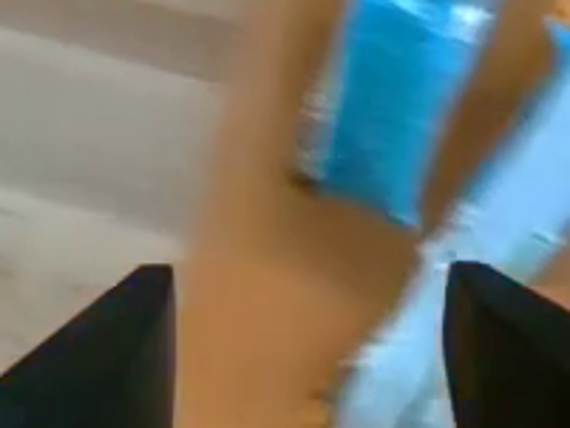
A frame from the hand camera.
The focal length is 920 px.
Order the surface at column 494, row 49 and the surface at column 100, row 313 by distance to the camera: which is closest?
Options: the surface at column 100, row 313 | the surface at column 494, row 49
the surface at column 100, row 313
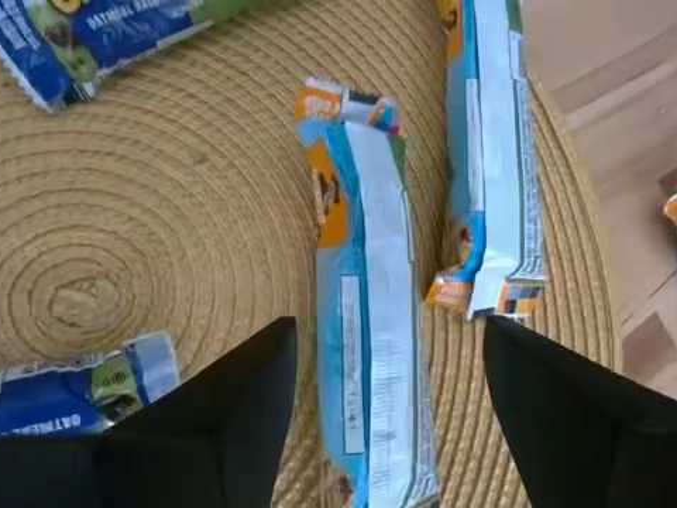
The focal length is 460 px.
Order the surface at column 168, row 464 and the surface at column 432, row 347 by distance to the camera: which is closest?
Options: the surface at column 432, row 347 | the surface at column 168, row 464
the surface at column 168, row 464
